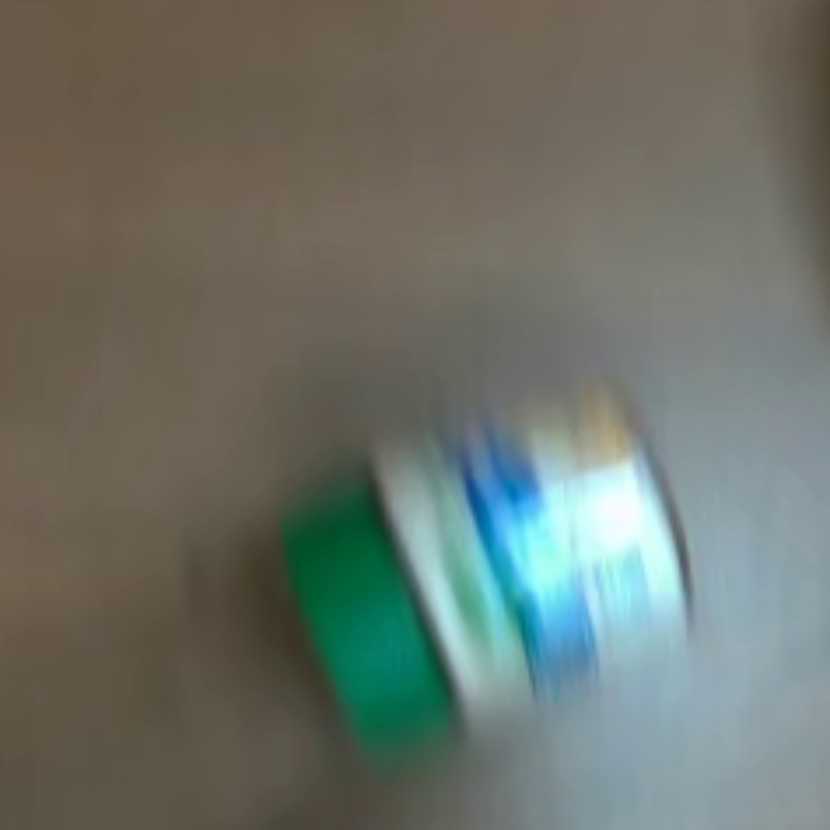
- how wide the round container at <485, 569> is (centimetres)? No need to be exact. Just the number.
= 9
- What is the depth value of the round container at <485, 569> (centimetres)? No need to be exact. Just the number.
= 25
